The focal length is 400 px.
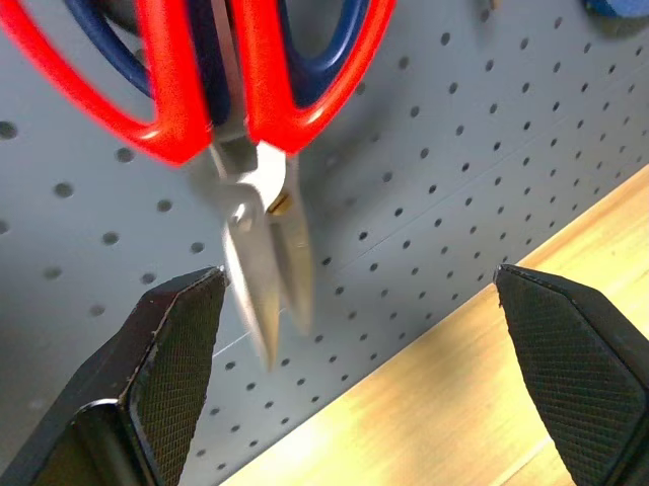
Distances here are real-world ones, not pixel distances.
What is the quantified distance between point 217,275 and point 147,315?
0.027 meters

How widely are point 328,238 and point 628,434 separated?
0.505 feet

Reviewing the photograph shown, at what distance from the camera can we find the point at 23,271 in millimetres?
147

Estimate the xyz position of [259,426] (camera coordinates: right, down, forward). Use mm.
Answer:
(-40, 117, 252)

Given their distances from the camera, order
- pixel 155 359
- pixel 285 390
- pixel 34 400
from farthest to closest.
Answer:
pixel 285 390 > pixel 34 400 > pixel 155 359

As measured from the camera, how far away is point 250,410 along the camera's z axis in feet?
0.795

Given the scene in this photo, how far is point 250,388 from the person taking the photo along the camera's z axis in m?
0.236

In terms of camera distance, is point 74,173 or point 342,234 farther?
point 342,234

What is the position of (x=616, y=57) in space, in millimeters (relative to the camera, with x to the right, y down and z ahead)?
(177, -113, 236)

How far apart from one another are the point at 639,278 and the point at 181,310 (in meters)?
0.284

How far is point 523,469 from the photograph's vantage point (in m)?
0.200

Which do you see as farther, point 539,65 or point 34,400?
point 539,65

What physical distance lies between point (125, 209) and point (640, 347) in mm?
159

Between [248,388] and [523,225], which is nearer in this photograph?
[248,388]

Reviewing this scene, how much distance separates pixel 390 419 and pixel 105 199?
19.6cm

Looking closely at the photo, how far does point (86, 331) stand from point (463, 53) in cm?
21.3

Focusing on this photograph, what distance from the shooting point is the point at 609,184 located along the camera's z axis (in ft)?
0.993

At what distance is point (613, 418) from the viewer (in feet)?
0.207

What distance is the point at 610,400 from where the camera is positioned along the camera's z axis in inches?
2.50

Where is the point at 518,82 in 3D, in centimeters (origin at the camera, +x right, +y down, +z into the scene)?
(10.5, -8.7, 21.1)

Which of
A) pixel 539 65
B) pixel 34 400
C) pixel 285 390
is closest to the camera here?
pixel 34 400

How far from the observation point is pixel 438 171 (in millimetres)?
216

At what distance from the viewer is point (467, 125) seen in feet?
0.689
